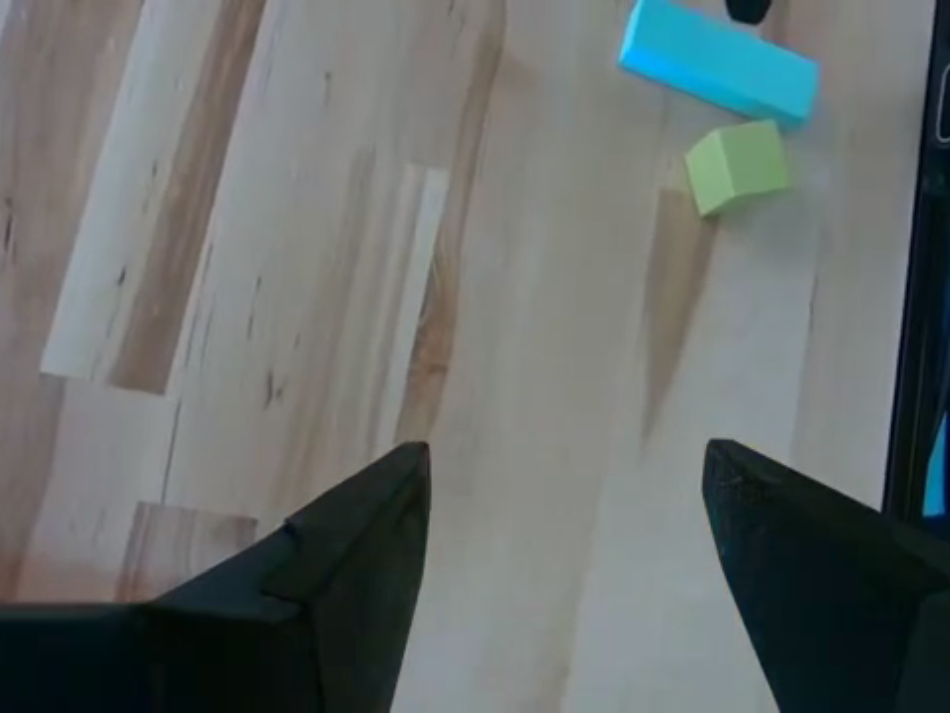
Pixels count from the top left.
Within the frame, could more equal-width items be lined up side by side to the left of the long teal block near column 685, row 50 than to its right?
yes
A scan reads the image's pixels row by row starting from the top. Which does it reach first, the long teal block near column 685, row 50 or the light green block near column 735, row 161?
the long teal block
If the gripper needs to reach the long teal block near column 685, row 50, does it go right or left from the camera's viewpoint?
right
